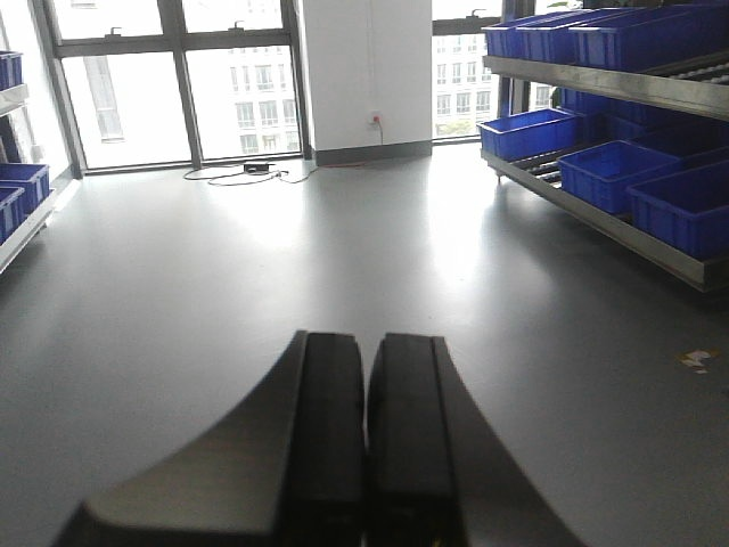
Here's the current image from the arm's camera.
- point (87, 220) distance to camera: 3.166 m
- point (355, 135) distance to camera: 3.973 m
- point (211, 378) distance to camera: 1.695 m
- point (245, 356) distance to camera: 1.800 m
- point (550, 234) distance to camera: 2.597 m
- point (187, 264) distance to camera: 2.497 m
